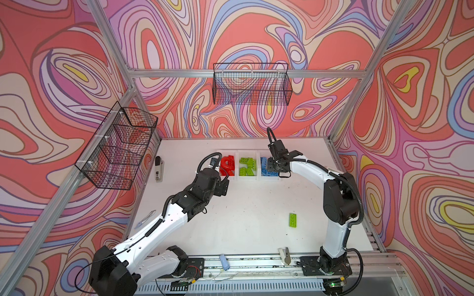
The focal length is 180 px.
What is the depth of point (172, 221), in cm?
48.7
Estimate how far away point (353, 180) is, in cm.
53.2
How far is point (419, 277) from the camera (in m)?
0.674
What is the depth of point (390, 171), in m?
0.789
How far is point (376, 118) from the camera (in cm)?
87.6
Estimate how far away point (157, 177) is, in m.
0.996
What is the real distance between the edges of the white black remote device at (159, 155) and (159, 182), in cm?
16.7
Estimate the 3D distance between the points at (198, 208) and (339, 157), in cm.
104.0
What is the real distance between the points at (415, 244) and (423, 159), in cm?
32.4
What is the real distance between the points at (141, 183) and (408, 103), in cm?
133.7
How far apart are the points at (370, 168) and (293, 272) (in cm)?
62.9
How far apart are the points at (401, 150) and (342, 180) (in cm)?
40.3
